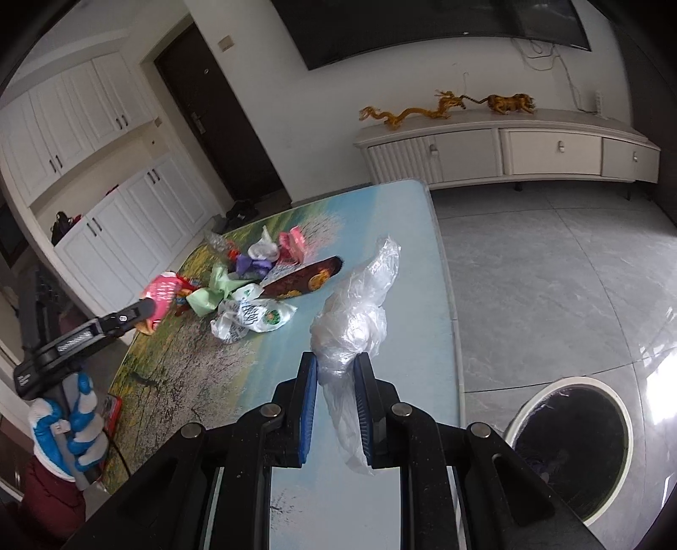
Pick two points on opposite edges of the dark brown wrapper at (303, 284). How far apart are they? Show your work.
Actual span ≈ 3.0 cm
Edge pixels: (298, 268), (307, 293)
Span in pixels = √((307 − 298)² + (293 − 268)²) = 27 px
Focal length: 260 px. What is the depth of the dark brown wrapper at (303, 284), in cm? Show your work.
Distance from the camera = focal length × actual span ÷ span in pixels = 260 × 3.0 ÷ 27 = 28.9 cm
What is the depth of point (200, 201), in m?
2.150
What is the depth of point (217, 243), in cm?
35.3
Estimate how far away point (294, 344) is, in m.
0.258
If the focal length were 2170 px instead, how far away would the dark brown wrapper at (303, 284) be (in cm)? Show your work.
Distance from the camera = focal length × actual span ÷ span in pixels = 2170 × 3.0 ÷ 27 = 241.1 cm
